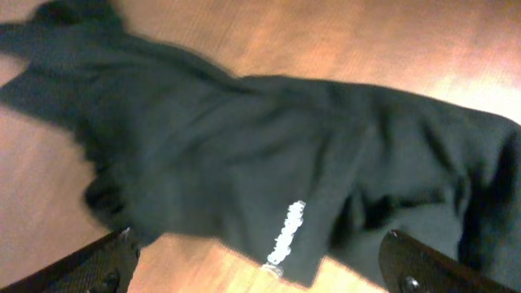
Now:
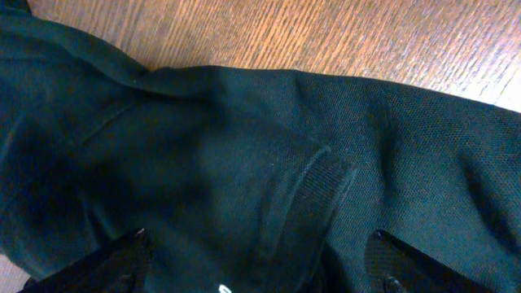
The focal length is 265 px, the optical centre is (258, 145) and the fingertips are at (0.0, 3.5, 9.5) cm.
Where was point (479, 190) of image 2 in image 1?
[431, 136]
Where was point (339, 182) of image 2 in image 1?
[363, 135]
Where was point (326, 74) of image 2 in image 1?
[347, 83]
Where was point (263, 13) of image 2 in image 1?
[307, 48]
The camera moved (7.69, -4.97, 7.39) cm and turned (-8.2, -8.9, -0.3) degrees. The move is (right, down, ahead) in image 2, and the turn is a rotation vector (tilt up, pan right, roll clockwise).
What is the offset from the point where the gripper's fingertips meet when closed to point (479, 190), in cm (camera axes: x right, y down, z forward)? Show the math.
In image 1: (431, 136)
Lens distortion: small
With the camera's turn undone = (431, 136) rotated by (8.2, 8.9, 0.3) degrees = (501, 95)
Shift in y = 95 − 190 = -95 px
Pixels from centre = 95 − 145 = -50 px
Depth = (focal length × move down − pixels from centre × move ahead) / shift = (265 × (-4.97) − (-50) × 7.39) / (-95) = (-1317.05 − (-369.5)) / (-95) = -947.55 / (-95) = 10.0 cm
Right of the camera ≈ 8.5 cm
Down from the camera ≈ 1.7 cm
Offset = (right, down, depth) − fingertips = (8.5, 1.7, 10.0) − (0.0, 3.5, 9.5) = (8.5, -1.8, 0.5) cm
Between the fingers? no
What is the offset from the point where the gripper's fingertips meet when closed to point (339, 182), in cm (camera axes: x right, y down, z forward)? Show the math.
In image 1: (363, 135)
Lens distortion: small
With the camera's turn undone = (363, 135) rotated by (8.2, 8.9, 0.3) degrees = (417, 95)
Shift in y = 95 − 182 = -87 px
Pixels from centre = 95 − 145 = -50 px
Depth = (focal length × move down − pixels from centre × move ahead) / shift = (265 × (-4.97) − (-50) × 7.39) / (-87) = (-1317.05 − (-369.5)) / (-87) = -947.55 / (-87) = 10.9 cm
Right of the camera = (x − centre x) × depth / focal length = (339 − 258) × 10.9 / 265 = 3.3 cm
Down from the camera = (y − centre y) × depth / focal length = (182 − 145) × 10.9 / 265 = 1.5 cm
Offset = (right, down, depth) − fingertips = (3.3, 1.5, 10.9) − (0.0, 3.5, 9.5) = (3.3, -2.0, 1.4) cm
Between the fingers? no
